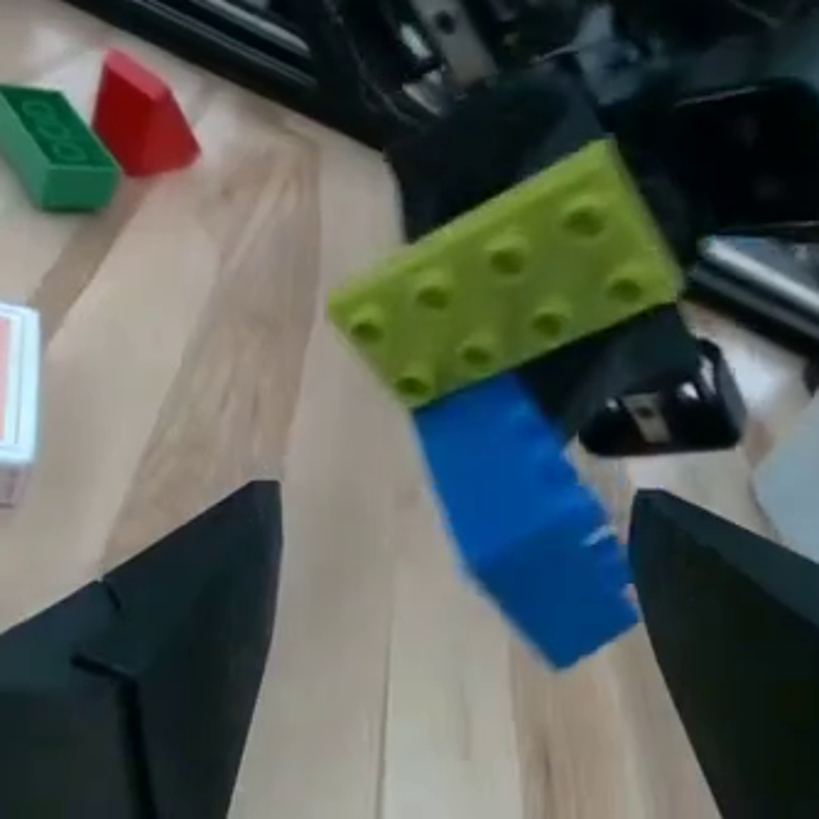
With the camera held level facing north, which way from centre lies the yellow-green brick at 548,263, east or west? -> east
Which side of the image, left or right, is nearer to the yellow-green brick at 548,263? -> right
